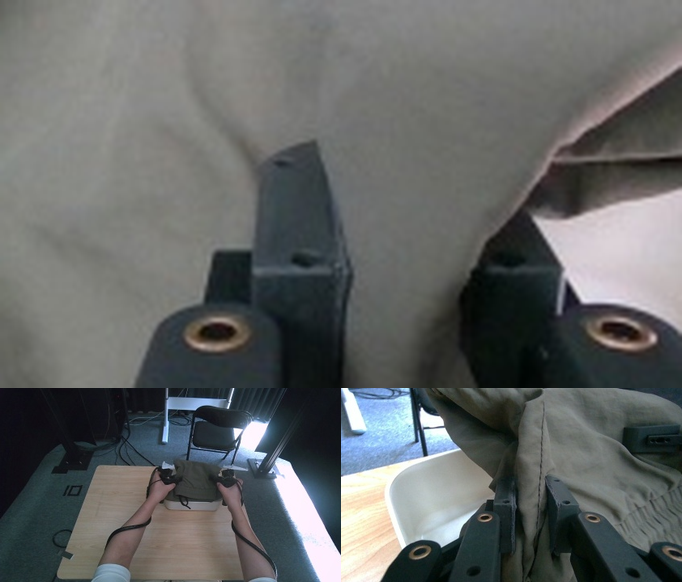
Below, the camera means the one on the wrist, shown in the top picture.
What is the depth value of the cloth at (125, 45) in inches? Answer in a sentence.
It's roughly 6.0 inches from the lens.
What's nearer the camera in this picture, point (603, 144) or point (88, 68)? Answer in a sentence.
Point (603, 144) is the nearer one.
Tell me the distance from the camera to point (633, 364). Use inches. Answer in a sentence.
That's 2.6 inches.
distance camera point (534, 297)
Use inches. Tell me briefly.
3.0 inches or so.
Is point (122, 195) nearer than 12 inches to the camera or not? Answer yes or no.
yes
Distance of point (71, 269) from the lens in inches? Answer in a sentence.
The depth is 5.6 inches.
